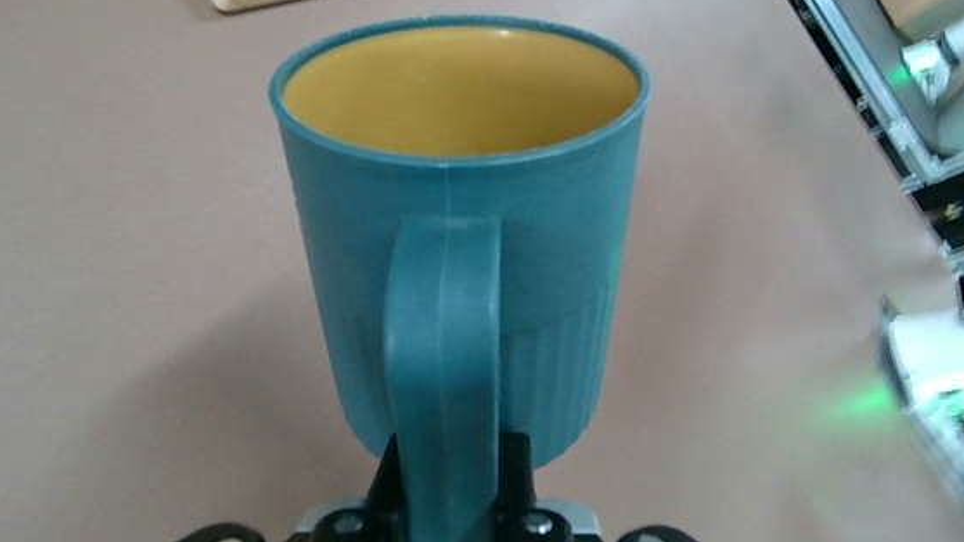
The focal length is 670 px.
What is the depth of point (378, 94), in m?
0.167
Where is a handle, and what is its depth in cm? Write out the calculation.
Pixel: (443, 279)
Edge pixels: (388, 387), (497, 387)
Apparent size = 497 - 388 = 109 px
True size: about 1.8 cm
Depth = focal length * true size / apparent size = 670 * 1.8 / 109 = 11.1 cm
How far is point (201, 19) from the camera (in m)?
0.342
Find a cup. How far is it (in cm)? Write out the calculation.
Pixel: (397, 123)
Edge pixels: (443, 16), (544, 464)
Apparent size = sqrt((544 - 443)^2 + (464 - 16)^2) = 459 px
True size: about 11.4 cm
Depth = focal length * true size / apparent size = 670 * 11.4 / 459 = 16.6 cm
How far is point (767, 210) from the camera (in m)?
0.796
